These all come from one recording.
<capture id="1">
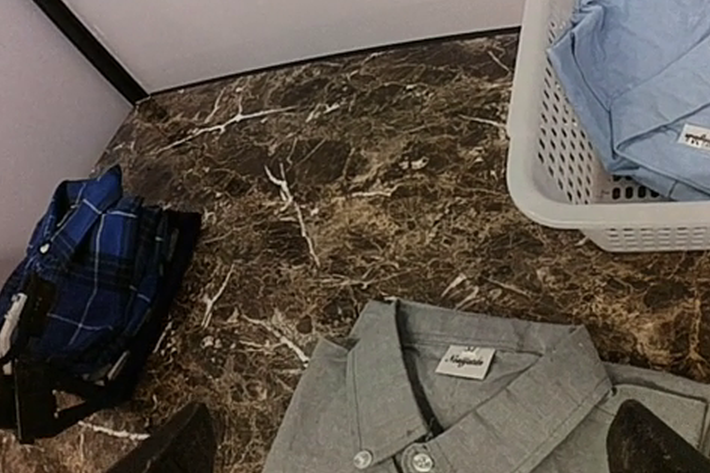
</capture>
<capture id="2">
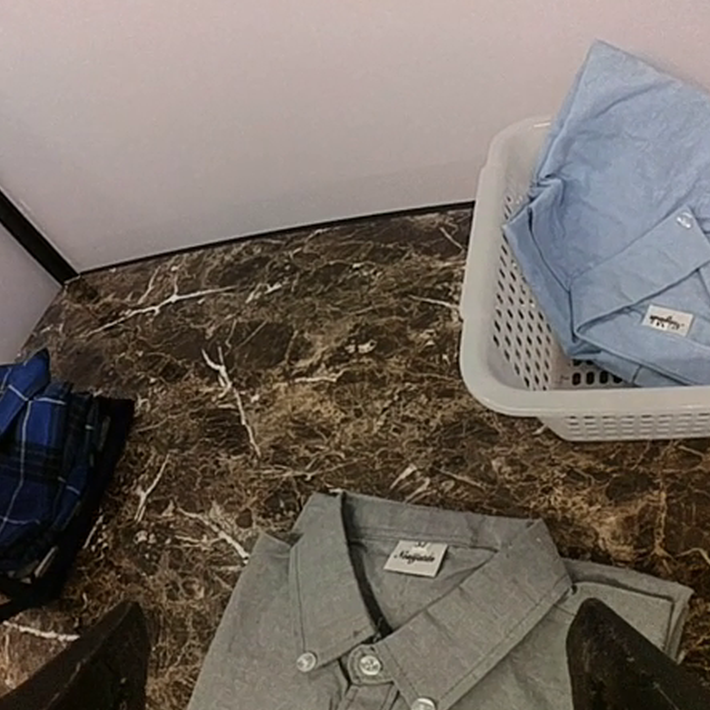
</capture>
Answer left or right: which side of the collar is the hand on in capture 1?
left
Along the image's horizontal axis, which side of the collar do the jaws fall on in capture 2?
left
